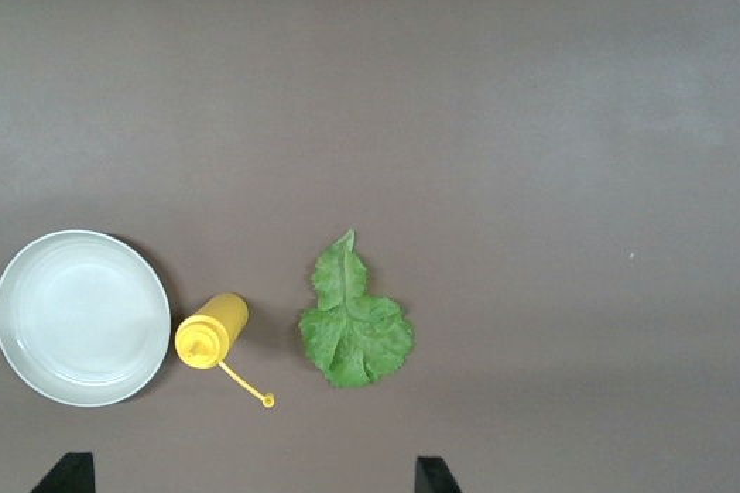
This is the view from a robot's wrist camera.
The camera sees the lettuce leaf at a depth of 59.0 cm.
The physical length of the lettuce leaf comes to roughly 14.1 cm.
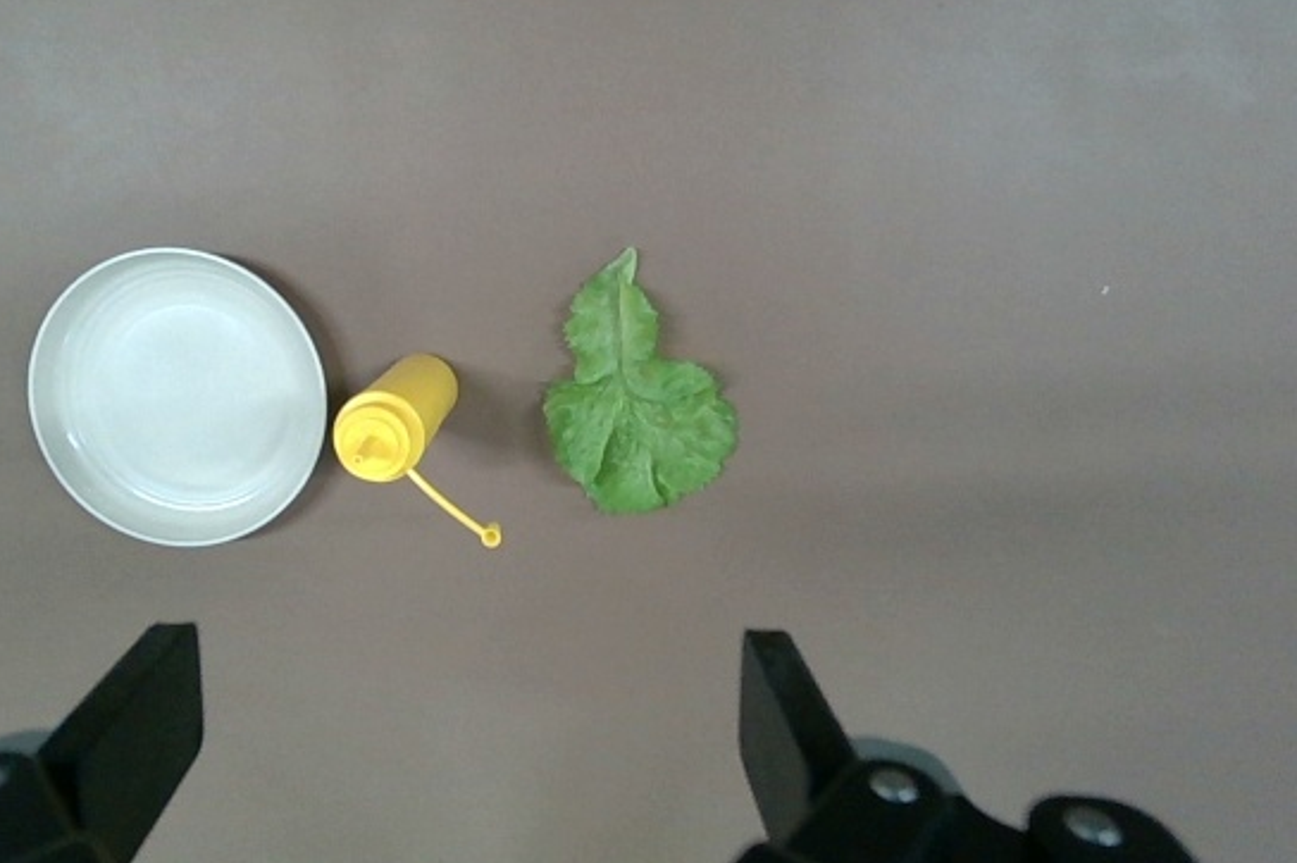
The camera sees the green lettuce leaf at a depth of 59.0 cm.
The physical length of the green lettuce leaf comes to roughly 14.2 cm.
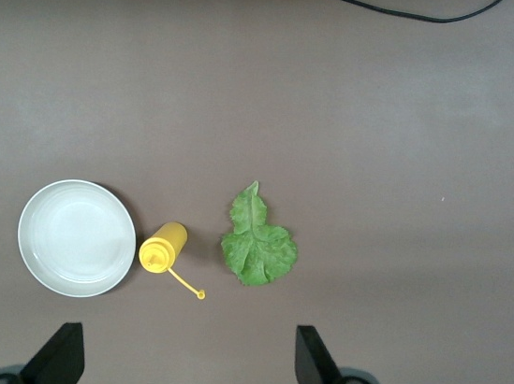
The camera sees the lettuce at a depth of 58.7 cm.
The physical length of the lettuce comes to roughly 14.2 cm.
